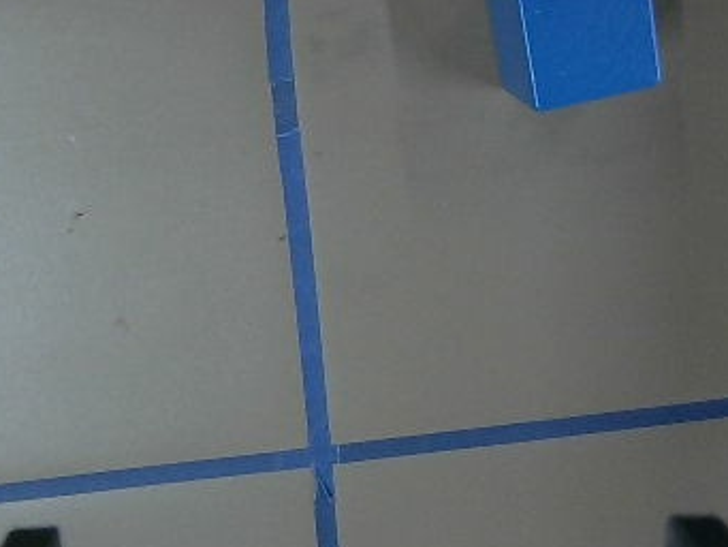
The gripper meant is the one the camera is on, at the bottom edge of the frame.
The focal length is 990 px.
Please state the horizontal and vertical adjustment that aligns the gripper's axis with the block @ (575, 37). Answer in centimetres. Right by 9 cm and up by 9 cm
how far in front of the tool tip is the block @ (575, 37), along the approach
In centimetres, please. 22 cm
